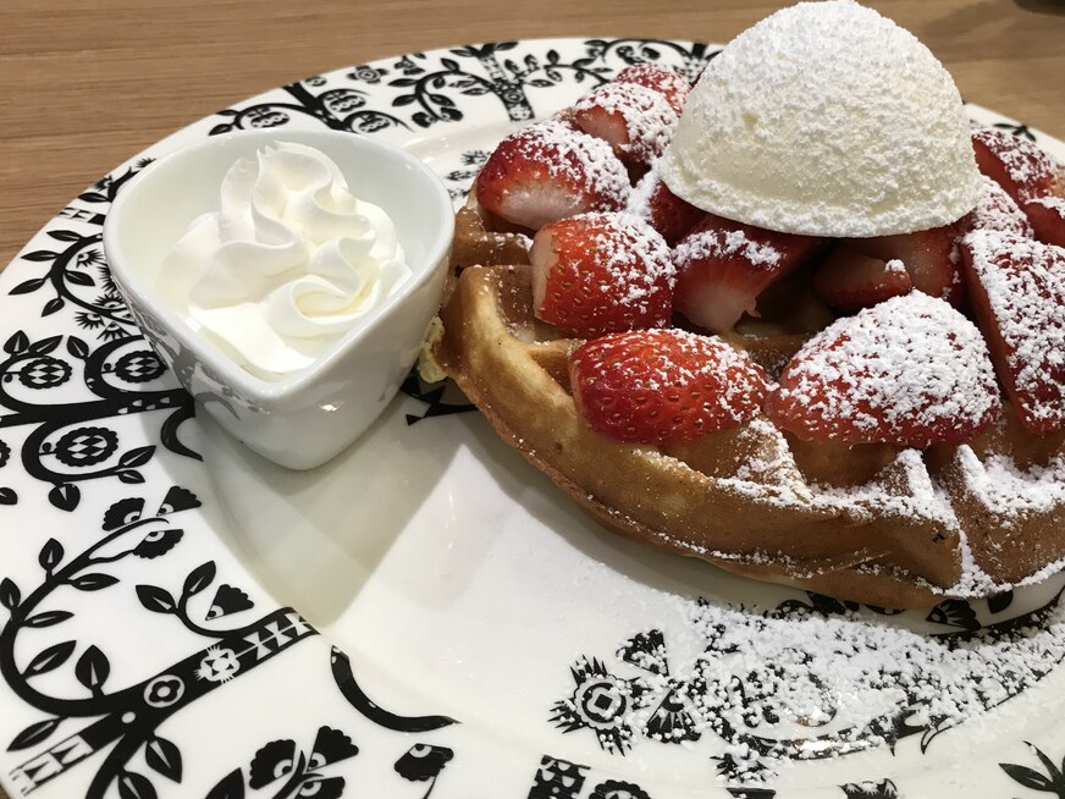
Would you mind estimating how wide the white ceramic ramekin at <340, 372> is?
7.2 cm
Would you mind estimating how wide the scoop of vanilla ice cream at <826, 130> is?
6.3 cm
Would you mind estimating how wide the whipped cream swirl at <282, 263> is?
4.6 cm
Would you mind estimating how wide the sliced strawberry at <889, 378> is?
2.9 cm
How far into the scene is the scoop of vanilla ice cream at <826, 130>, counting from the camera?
24.1 cm
